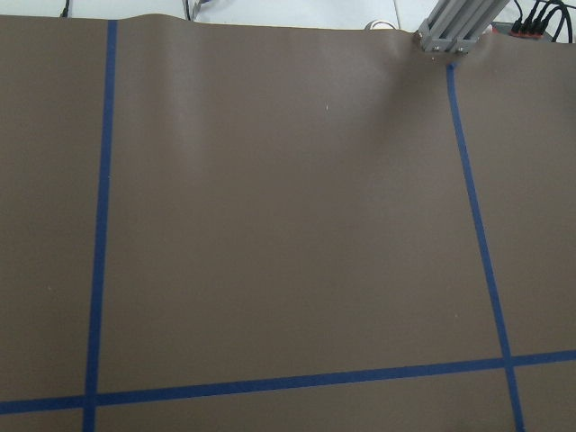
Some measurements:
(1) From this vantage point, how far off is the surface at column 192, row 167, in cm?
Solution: 42.8 cm.
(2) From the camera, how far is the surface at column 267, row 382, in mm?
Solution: 382 mm.
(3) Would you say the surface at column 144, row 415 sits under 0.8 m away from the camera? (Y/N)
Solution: Y.
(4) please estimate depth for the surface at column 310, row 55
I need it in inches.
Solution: 19.1 in.
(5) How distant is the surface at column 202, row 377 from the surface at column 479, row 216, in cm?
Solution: 33.2 cm.
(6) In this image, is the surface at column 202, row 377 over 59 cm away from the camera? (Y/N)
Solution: N.
